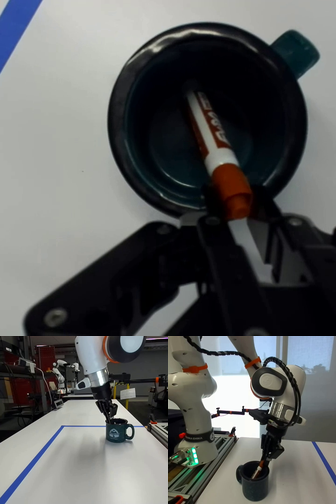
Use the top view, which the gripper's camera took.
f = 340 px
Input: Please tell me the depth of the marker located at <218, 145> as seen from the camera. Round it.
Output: 0.19 m.
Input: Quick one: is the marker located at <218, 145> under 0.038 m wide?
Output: Yes.
